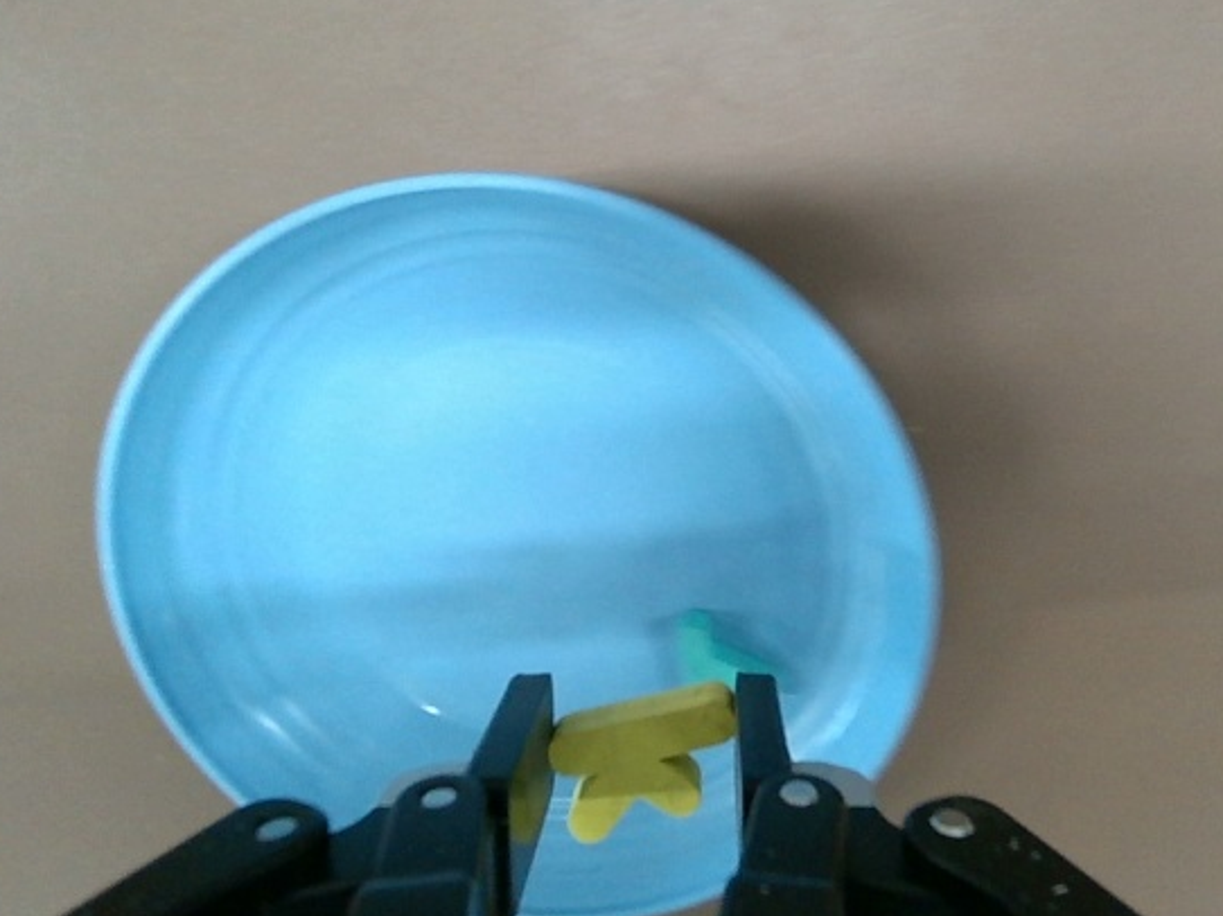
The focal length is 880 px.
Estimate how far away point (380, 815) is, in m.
0.122
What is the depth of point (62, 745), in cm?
25.2
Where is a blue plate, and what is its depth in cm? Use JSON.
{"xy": [305, 429], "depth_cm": 21.0}
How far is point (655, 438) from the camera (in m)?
0.209
